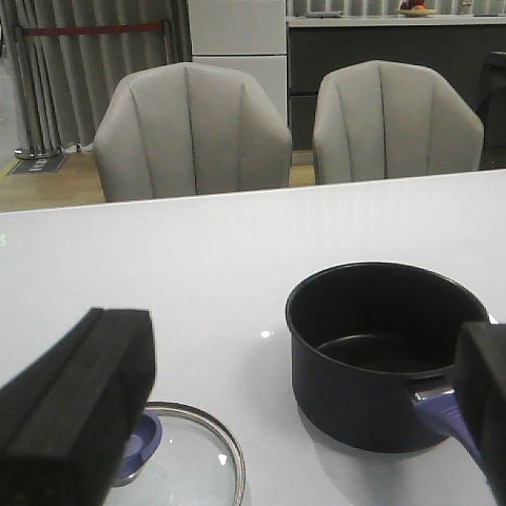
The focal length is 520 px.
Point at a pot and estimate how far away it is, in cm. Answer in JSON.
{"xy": [373, 326], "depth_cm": 53.1}
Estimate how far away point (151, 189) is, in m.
1.33
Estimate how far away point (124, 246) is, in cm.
74.8
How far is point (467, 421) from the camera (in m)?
0.10
